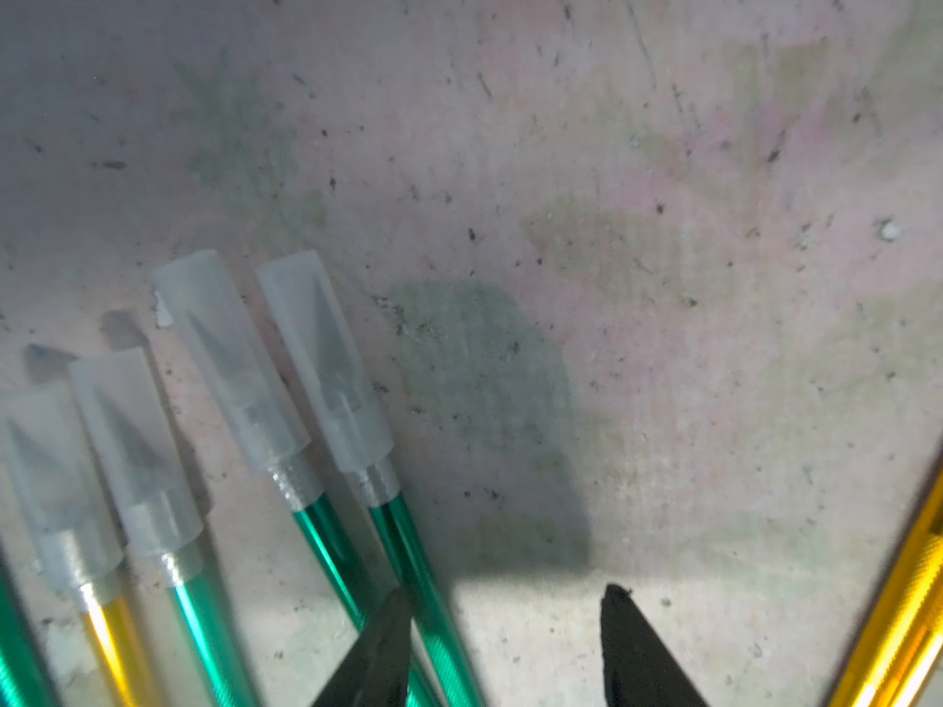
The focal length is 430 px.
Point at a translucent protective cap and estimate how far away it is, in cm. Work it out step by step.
Position in the image: (295, 280)
Edge pixels: (285, 258), (369, 465)
Size in the image = √((369 − 285)² + (465 − 258)²) = 223 px
Actual size ≈ 4.1 cm
Depth = focal length × actual size ÷ size in the image = 430 × 4.1 ÷ 223 = 7.9 cm
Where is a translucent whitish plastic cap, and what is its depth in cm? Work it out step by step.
Position in the image: (116, 389)
Edge pixels: (103, 355), (172, 551)
Size in the image = √((172 − 103)² + (551 − 355)²) = 208 px
Actual size ≈ 4.0 cm
Depth = focal length × actual size ÷ size in the image = 430 × 4.0 ÷ 208 = 8.3 cm
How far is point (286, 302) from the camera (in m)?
0.081
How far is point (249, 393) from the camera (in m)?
0.088
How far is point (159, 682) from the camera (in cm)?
10.5
